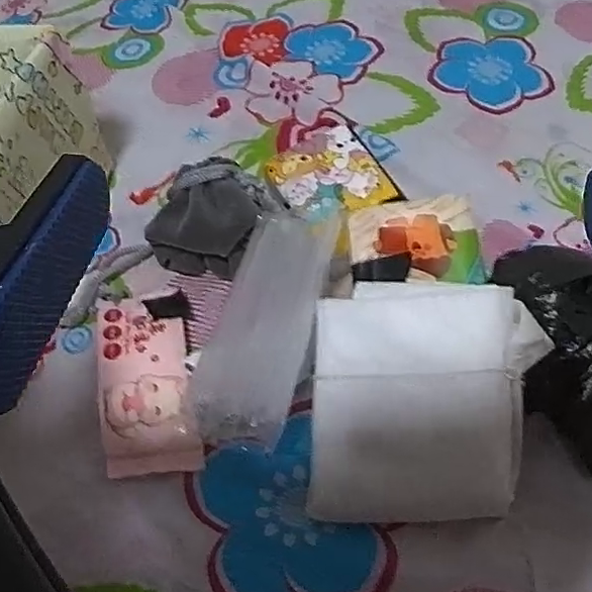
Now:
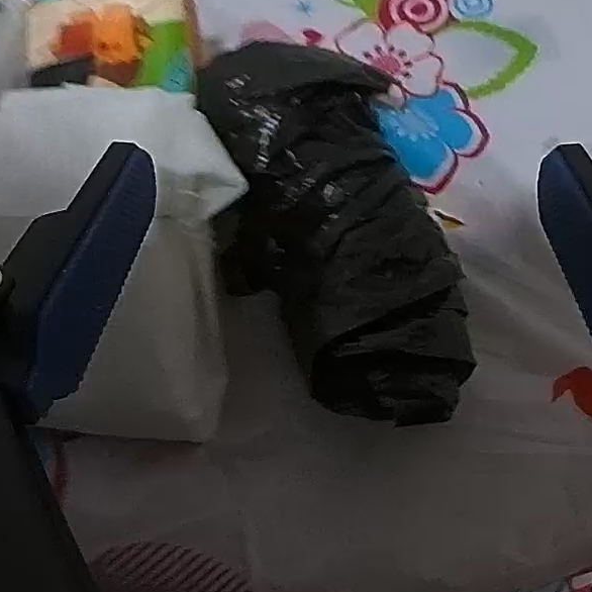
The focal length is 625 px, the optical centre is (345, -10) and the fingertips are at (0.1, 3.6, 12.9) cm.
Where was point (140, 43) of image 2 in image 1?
[448, 245]
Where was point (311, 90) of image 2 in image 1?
[579, 282]
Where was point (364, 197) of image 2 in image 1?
out of view
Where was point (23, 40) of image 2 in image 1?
[346, 238]
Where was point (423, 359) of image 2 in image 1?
out of view
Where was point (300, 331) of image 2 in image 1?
[585, 434]
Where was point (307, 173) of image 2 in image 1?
[579, 335]
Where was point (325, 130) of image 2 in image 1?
[587, 308]
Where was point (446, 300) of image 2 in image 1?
out of view
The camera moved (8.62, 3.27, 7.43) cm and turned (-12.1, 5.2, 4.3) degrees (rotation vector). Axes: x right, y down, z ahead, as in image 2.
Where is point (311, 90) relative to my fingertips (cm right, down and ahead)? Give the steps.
In image 1: (579, 282)
Lens distortion: too large to triangulate
Estimated depth ≈ 16.3 cm
Right of the camera = (x - centre x) * depth / focal length = (311 - 345) * 16.3 / 625 = -0.9 cm
Down from the camera = (y - centre y) * depth / focal length = (90 - (-10)) * 16.3 / 625 = 2.6 cm
From the fingertips = (right, down, depth) - fingertips = (-0.9, 2.6, 16.3) - (0.1, 3.6, 12.9) = (-1.0, -1.0, 3.4) cm
Would closing now pinch that exact spot? no
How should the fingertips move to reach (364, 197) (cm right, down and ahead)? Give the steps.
In image 1: out of view, so can't triangulate
Estimated depth ≈ 14.6 cm
Right of the camera ≈ 0.5 cm
Down from the camera ≈ 5.0 cm
From the fingertips = (right, down, depth) - fingertips = (0.5, 5.0, 14.6) - (0.1, 3.6, 12.9) = (0.4, 1.4, 1.7) cm
Would closing now pinch that exact spot? maybe
